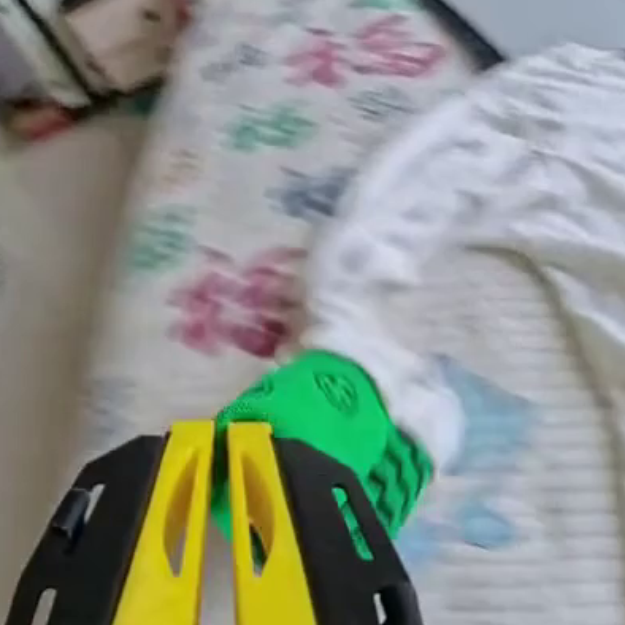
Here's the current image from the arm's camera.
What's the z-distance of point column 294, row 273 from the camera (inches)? Approx. 18.3 inches.
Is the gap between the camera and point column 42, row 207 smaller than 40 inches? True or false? False.
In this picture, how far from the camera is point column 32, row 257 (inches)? Approx. 60.3 inches.
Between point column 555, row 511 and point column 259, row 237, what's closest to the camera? Point column 555, row 511.
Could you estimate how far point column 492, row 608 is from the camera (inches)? Approx. 10.5 inches.
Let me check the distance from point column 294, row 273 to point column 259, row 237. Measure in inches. Approx. 2.8 inches.
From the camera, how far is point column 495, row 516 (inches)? Approx. 12.0 inches.
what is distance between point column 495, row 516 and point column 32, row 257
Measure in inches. Approx. 69.9 inches.
